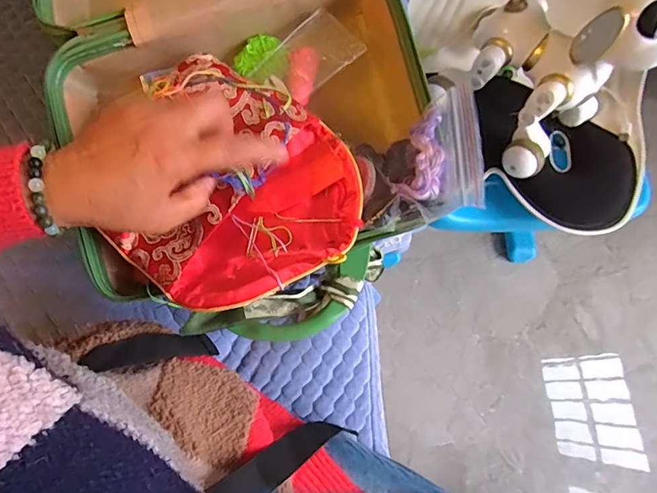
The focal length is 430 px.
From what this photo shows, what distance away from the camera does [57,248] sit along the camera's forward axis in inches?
20.13

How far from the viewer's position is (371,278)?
0.463 meters

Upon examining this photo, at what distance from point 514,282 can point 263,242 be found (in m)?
0.802

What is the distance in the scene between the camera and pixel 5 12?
2.066 feet

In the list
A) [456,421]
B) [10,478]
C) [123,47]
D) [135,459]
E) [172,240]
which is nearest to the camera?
[10,478]

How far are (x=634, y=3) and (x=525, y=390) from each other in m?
0.714

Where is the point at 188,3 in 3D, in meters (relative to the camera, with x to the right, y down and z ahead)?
(-0.124, -0.212, 0.379)

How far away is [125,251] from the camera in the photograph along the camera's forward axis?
348mm

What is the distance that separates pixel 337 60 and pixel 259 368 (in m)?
0.348

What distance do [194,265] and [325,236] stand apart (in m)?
0.116

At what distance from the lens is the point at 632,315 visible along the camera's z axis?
101.9 cm

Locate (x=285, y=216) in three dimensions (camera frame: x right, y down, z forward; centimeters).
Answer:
(-3.8, -2.4, 36.6)

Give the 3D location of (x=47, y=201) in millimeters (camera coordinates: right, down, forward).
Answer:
(-178, -28, 261)

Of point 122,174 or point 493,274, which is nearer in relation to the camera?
point 122,174

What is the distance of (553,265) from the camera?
1032 millimetres

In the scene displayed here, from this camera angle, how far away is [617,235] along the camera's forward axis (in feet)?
3.484

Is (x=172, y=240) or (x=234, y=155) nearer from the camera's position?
(x=234, y=155)

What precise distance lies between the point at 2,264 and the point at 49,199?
1.094 ft

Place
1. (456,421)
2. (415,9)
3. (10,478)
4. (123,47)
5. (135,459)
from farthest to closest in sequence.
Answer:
(456,421) → (415,9) → (123,47) → (135,459) → (10,478)

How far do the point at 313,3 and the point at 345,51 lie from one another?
0.053 meters

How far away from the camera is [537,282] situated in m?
1.018

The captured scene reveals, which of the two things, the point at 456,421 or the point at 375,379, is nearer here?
the point at 375,379

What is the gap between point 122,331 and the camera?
1.278ft
